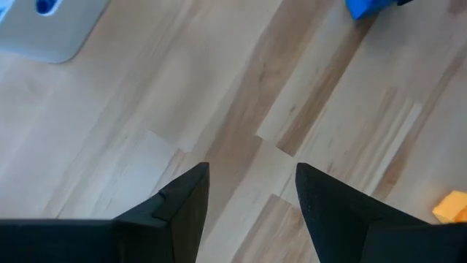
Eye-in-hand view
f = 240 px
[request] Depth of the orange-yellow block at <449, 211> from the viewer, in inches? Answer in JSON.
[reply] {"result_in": 8.7}
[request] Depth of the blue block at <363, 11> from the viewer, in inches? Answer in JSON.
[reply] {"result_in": 8.3}
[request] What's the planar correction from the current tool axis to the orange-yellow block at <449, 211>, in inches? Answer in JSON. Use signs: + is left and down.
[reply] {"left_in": -7.5, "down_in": 3.5}
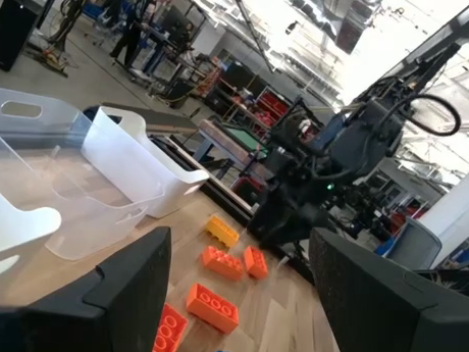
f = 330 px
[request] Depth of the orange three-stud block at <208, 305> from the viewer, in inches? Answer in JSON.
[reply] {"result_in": 15.0}
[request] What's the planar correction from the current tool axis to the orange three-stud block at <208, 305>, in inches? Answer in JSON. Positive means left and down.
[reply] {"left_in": 0.8, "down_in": 8.0}
